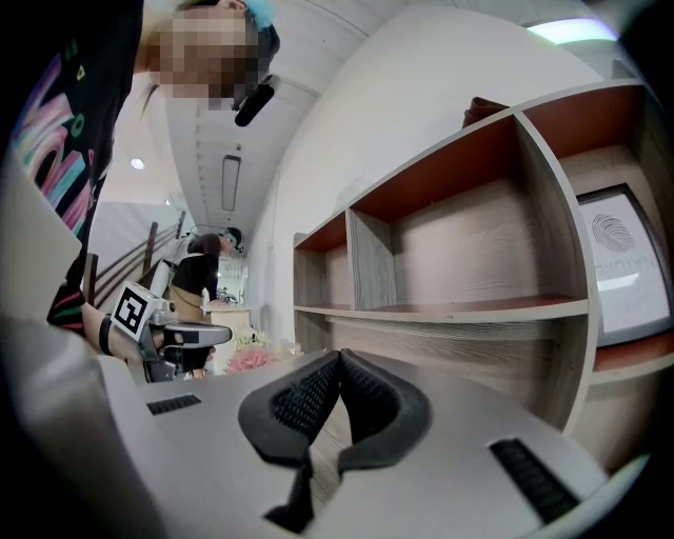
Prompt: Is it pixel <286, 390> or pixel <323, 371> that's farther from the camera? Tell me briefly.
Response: Pixel <323, 371>, by depth.

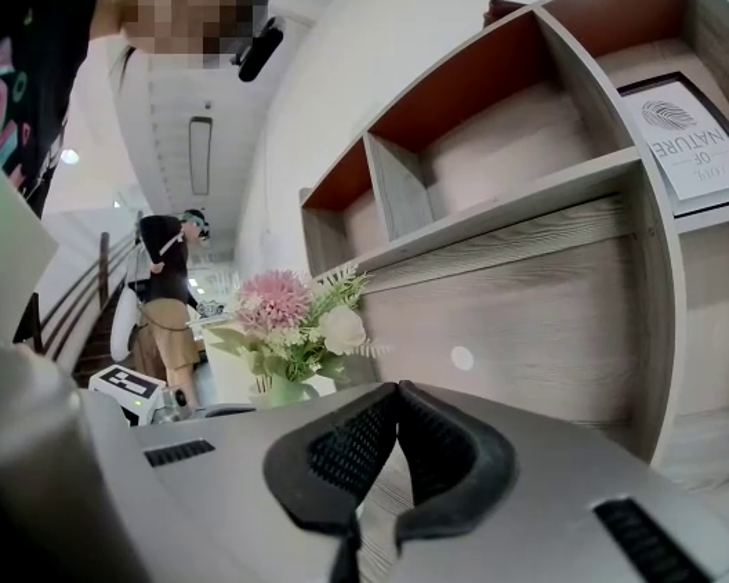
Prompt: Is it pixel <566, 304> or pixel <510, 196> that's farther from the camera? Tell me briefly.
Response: Pixel <566, 304>, by depth.

